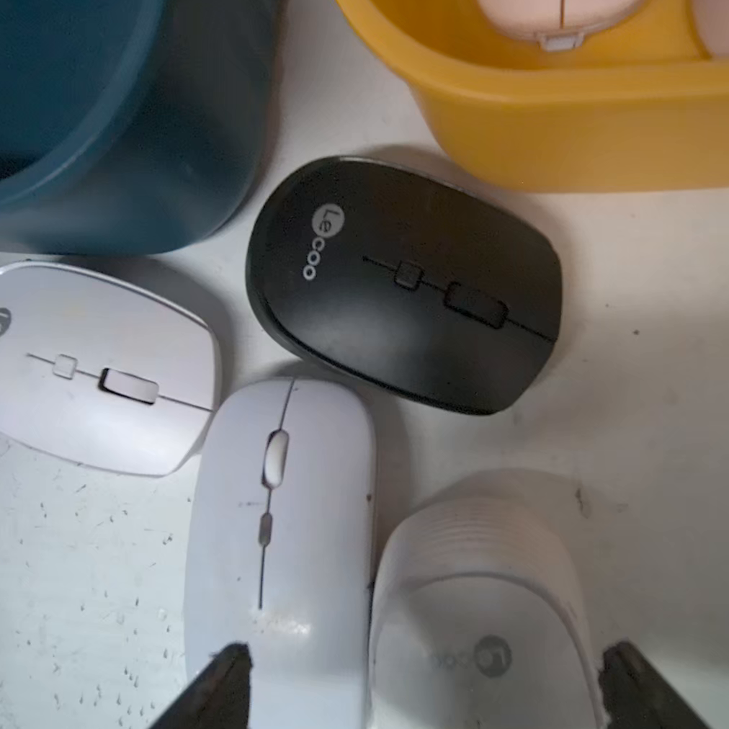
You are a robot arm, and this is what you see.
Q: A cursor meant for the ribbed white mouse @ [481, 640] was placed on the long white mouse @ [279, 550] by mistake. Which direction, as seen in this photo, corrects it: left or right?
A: Right.
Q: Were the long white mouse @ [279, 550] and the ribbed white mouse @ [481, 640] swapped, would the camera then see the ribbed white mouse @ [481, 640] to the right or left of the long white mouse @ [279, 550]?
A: Left.
